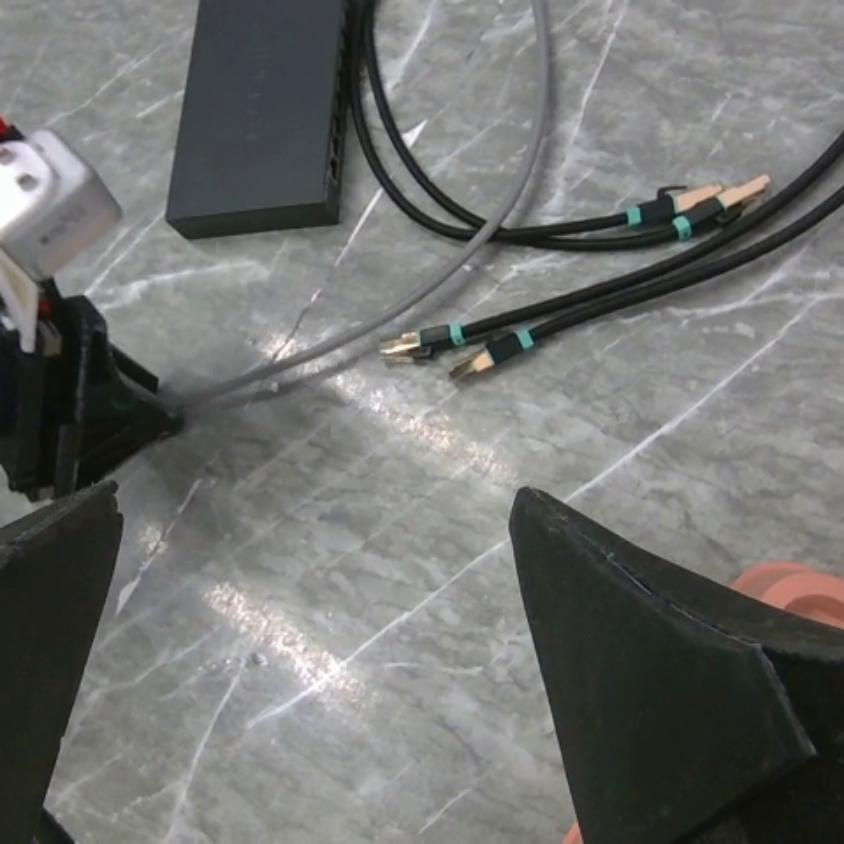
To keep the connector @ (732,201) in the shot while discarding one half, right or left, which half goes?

left

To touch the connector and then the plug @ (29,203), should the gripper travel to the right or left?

left

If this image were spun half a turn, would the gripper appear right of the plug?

no

